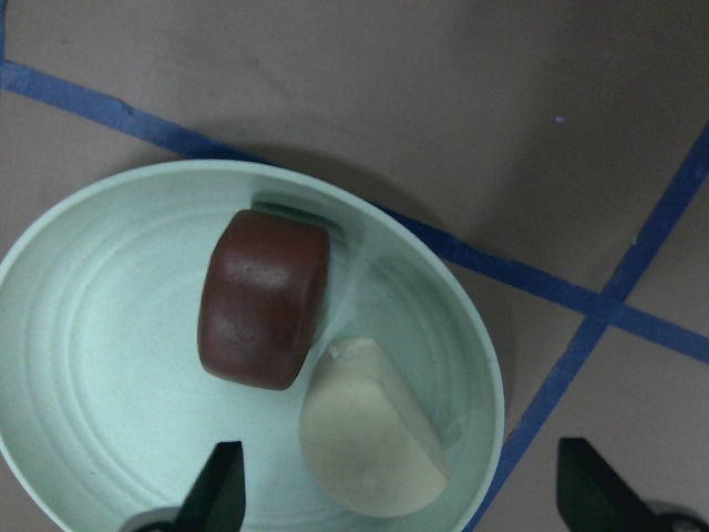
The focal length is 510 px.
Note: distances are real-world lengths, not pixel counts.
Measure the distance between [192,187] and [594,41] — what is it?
139 millimetres

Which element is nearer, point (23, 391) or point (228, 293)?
point (228, 293)

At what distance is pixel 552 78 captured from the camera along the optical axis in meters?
0.168

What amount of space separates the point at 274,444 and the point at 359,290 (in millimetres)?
84

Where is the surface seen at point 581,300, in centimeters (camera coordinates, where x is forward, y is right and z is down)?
(19.5, 8.4, 1.4)

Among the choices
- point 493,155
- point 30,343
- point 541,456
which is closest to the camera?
point 493,155

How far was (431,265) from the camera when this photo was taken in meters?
0.168

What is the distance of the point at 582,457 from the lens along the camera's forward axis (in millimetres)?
132

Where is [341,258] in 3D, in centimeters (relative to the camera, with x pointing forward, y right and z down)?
(19.0, -0.7, -0.2)

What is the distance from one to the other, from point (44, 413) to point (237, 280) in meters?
0.124

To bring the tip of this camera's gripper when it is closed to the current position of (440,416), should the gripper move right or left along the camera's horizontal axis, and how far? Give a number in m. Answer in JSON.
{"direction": "right", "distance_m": 0.021}

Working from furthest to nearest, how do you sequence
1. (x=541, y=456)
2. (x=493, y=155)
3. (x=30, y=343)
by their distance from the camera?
(x=541, y=456) > (x=30, y=343) > (x=493, y=155)

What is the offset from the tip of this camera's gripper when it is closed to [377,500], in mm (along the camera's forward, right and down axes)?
(26, -5, 27)

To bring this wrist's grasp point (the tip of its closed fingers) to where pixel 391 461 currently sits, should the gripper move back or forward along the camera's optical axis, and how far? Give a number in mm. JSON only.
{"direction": "forward", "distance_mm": 19}

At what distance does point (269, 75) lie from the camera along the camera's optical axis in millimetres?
173

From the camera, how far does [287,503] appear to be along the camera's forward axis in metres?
0.235

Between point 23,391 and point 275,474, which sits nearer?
point 23,391

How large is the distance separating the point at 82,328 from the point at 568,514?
18.6 cm

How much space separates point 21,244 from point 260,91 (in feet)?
0.314

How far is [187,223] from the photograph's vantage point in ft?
0.616

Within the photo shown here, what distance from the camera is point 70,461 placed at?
0.222 m

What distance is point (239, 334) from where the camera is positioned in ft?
0.528

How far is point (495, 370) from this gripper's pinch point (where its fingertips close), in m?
0.045

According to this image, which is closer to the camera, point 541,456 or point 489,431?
point 489,431

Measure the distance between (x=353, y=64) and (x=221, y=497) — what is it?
0.135 m

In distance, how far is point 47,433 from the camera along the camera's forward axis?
21.6cm

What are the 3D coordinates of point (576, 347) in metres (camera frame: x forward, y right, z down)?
(0.202, 0.086, 0.032)
